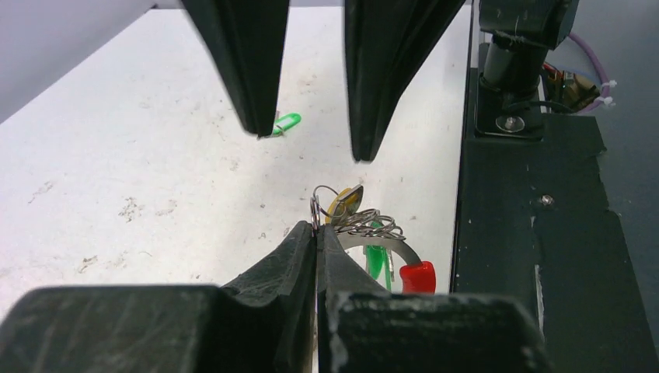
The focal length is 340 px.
Question: A crop window is centered on the black strip. To re-center it on the red segment, which way should it slide, left or right?
Answer: left

Question: Would it be false to say the yellow key near (346, 200) is to the right of the black strip from the camera's view?
Answer: yes

Question: In 'the yellow key near (346, 200) is ___ the camera than the black strip', which phrase, closer to or farther from, would make the sentence right?
Answer: closer to

Question: Reading the image line by line, starting at the top like a page of text, which of the yellow key near (346, 200) or the black strip comes earlier?
Answer: the yellow key

Question: Is nudging the red segment to the right in the camera frame the way to close the gap between it and the gripper?
Answer: no

